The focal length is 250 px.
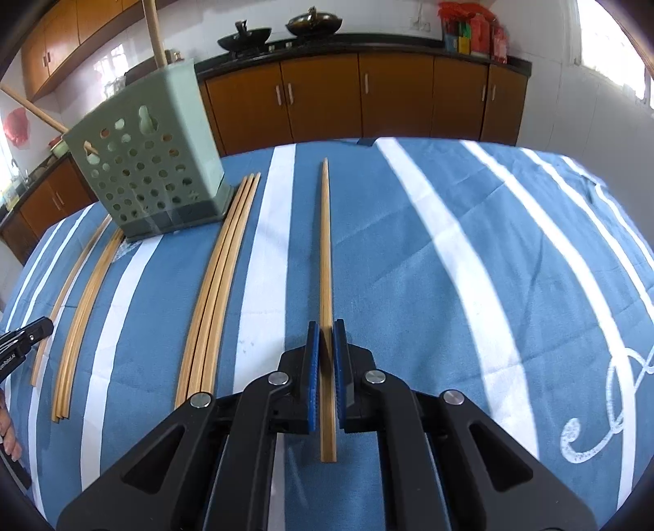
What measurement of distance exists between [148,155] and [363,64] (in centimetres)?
121.3

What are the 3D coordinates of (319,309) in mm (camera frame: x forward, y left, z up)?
(136, 4, -24)

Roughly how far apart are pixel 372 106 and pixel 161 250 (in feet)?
4.166

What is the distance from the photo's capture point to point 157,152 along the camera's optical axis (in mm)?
146

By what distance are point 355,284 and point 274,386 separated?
89 mm

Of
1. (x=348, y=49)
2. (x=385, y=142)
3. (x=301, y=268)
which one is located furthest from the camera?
(x=348, y=49)

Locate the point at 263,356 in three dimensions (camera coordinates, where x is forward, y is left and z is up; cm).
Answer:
(12.4, 3.3, -4.8)

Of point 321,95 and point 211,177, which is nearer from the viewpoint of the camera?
point 211,177

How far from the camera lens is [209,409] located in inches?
2.38

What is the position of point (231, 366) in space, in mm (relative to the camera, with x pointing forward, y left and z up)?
(121, 51, -54)

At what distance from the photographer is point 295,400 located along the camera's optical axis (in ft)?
0.232

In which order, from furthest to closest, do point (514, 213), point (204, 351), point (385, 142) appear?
point (385, 142), point (514, 213), point (204, 351)

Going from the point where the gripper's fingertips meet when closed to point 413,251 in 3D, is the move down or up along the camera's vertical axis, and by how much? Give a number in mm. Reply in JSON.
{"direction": "up", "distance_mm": 46}

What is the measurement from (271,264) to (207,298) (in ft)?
0.159

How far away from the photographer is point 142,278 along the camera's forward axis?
6.65 inches

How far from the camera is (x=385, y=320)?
5.21 inches

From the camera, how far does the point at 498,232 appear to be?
168 millimetres

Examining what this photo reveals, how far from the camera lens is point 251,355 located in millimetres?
125

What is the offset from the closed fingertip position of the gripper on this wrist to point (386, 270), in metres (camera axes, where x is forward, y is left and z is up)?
(0.025, -0.036, 0.033)

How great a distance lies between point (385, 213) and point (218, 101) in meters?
1.236

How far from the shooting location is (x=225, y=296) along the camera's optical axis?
0.148m

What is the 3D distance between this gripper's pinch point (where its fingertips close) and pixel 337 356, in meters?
0.038

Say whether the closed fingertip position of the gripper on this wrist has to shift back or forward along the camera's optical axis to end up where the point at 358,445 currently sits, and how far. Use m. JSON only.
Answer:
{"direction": "back", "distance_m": 0.038}

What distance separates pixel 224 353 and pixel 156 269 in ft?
0.352

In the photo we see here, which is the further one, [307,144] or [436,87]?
[436,87]

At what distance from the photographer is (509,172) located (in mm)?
237

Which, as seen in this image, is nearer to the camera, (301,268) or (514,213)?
(301,268)
